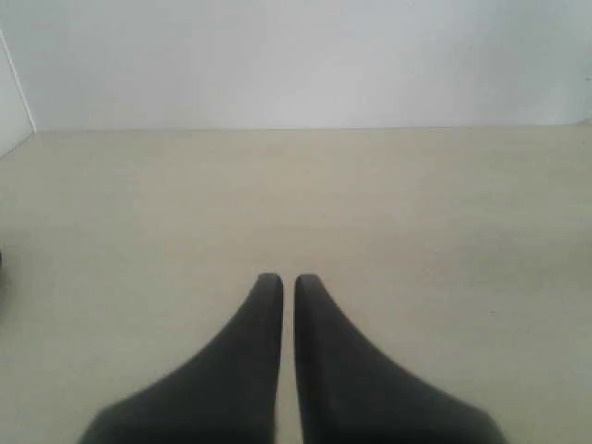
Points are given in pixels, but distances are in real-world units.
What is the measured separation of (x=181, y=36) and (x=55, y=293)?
1.193 ft

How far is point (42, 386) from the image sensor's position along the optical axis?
30.8 cm

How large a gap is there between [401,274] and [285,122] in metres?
0.337

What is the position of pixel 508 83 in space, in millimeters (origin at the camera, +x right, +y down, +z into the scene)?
(288, -158, 619)

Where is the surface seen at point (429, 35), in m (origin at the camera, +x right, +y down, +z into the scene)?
(0.173, -0.211, 0.586)

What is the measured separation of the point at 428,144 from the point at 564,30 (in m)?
0.215

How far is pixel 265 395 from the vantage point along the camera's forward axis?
0.063m

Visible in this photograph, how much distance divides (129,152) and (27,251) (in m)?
0.214

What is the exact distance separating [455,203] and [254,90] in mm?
312

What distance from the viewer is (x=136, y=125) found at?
670 mm

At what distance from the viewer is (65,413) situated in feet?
0.956

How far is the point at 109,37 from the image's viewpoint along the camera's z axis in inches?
23.58

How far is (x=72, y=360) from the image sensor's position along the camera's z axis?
326 mm

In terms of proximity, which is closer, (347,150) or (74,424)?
(74,424)

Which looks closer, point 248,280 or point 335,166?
point 248,280

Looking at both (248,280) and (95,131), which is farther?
(95,131)

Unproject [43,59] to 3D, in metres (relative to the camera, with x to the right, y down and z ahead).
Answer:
(-0.337, -0.191, 0.619)

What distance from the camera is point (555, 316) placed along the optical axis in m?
0.346

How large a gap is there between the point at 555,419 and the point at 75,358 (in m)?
0.317

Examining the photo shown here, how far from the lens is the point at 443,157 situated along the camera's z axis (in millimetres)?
574

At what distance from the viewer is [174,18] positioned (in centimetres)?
58.2

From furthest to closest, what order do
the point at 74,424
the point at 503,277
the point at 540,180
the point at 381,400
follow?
the point at 540,180, the point at 503,277, the point at 74,424, the point at 381,400

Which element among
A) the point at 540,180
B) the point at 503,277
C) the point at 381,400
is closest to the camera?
the point at 381,400
